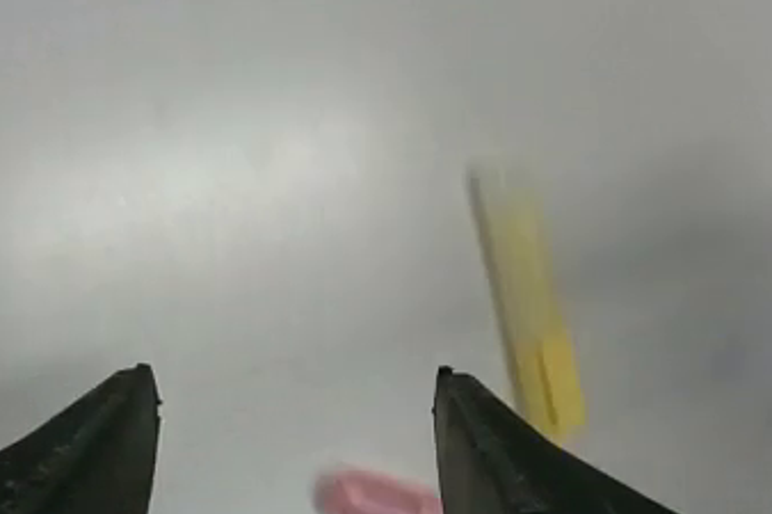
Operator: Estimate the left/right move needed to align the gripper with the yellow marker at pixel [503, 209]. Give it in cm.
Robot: right 7.4
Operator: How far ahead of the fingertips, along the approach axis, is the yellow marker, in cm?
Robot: 16.2
